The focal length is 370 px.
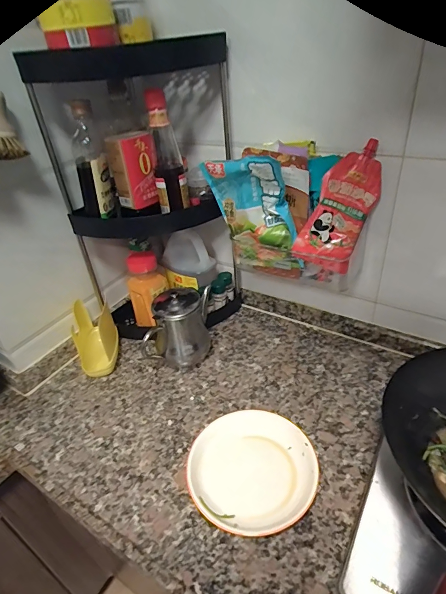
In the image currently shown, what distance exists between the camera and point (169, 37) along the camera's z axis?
0.71 metres

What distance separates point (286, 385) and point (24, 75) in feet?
2.47

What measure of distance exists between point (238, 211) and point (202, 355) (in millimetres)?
322

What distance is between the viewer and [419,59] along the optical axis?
55.1 cm

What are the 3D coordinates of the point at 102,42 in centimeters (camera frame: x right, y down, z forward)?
(-20.1, -42.6, 61.5)

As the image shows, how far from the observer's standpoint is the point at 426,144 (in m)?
0.62

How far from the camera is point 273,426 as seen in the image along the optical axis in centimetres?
65.3

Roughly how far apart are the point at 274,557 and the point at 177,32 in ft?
2.99

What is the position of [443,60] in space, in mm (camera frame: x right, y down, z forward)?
(329, -353, 548)

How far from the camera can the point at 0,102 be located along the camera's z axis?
0.61m

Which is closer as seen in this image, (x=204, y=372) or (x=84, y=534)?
(x=204, y=372)

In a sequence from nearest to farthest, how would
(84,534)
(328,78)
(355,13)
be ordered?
1. (355,13)
2. (328,78)
3. (84,534)

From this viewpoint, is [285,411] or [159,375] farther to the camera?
[159,375]

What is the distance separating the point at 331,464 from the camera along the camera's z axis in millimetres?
608

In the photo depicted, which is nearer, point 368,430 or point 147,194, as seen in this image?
point 368,430

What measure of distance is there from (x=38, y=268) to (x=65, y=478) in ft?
1.60

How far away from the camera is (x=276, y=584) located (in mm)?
483

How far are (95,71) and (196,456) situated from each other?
0.71 m

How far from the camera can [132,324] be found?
0.99 m

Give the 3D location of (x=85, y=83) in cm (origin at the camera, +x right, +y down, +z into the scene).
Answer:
(-26.0, -40.4, 69.6)

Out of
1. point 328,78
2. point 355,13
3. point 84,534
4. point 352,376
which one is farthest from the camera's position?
point 84,534

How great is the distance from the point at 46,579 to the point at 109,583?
0.40 metres

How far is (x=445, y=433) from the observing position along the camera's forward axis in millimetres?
552
